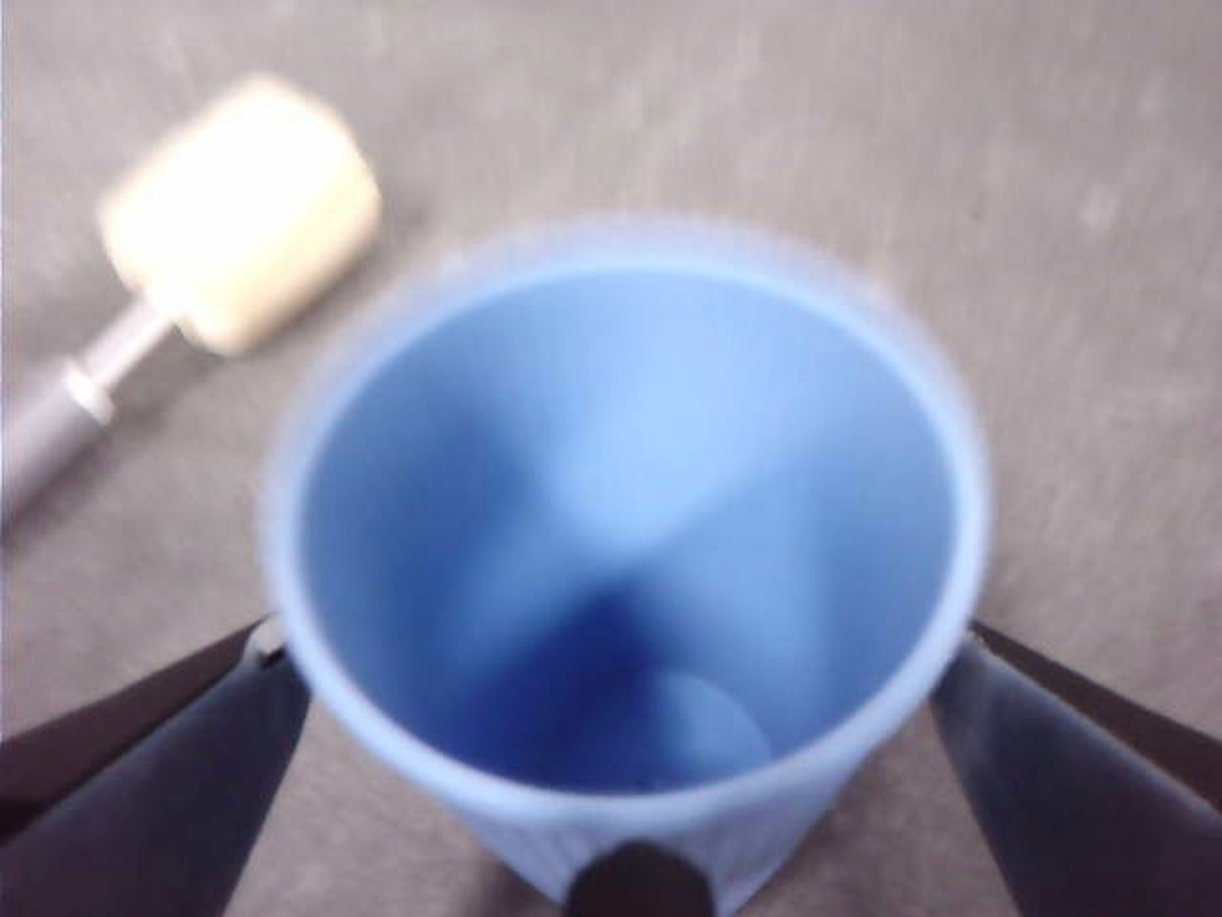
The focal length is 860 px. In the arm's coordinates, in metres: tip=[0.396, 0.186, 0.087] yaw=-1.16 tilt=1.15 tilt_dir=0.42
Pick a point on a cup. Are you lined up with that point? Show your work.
Cup: at (625, 516)
Going straight down, the gripper lands at: (630, 788)
Offset right in the picture: about 0.000 m
Offset up in the picture: about 0.028 m
Picture right, in the arm's axes = (cos(yaw), sin(yaw)) = (cos(-1.16), sin(-1.16)) = (0.399, -0.917)
Picture up, in the arm's axes = (-sin(yaw), cos(yaw)) = (0.917, 0.399)
Move = offset right * picture right + offset up * picture up = 0.000 * (0.399, -0.917) + 0.028 * (0.917, 0.399) = (0.026, 0.011) m
New position = tip + move = (0.396, 0.186) + (0.026, 0.011) = (0.422, 0.197) m
Distance to move = sqrt(0.026^2 + 0.011^2) = 0.028 m
Lined up (within 0.02 m)? 0.028 >= 0.02, so no
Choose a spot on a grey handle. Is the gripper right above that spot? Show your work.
Grey handle: at (62, 409)
Going straight down, the gripper lands at: (630, 788)
Offset right in the picture: about -0.154 m
Offset up in the picture: about 0.099 m
Picture right, in the arm's axes = (cos(yaw), sin(yaw)) = (cos(-1.16), sin(-1.16)) = (0.399, -0.917)
Picture up, in the arm's axes = (-sin(yaw), cos(yaw)) = (0.917, 0.399)
Move = offset right * picture right + offset up * picture up = -0.154 * (0.399, -0.917) + 0.099 * (0.917, 0.399) = (0.029, 0.181) m
New position = tip + move = (0.396, 0.186) + (0.029, 0.181) = (0.425, 0.367) m
Distance to move = sqrt(0.029^2 + 0.181^2) = 0.183 m
Lined up (within 0.02 m)? 0.183 >= 0.02, so no
